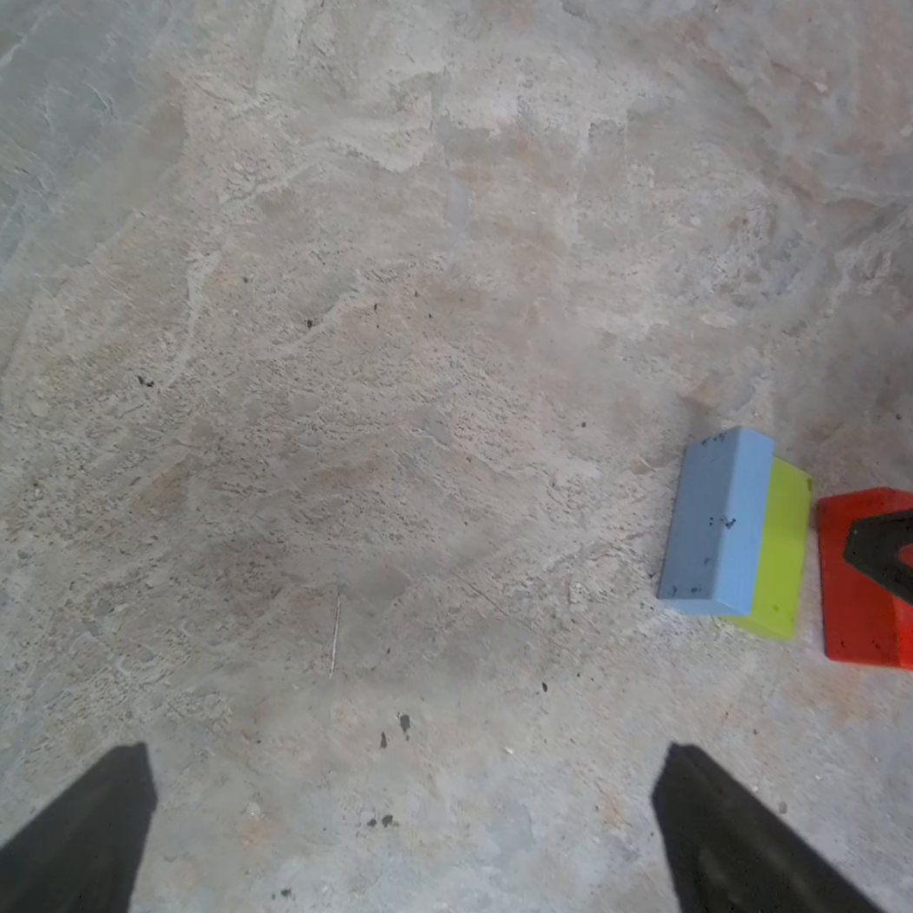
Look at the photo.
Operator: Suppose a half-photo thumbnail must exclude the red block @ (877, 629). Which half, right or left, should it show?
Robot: Left
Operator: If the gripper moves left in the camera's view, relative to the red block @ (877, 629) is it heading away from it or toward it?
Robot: Away from it
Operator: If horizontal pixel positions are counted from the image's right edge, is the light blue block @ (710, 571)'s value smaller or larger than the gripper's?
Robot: Smaller
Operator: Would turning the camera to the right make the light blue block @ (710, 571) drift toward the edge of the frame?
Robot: No
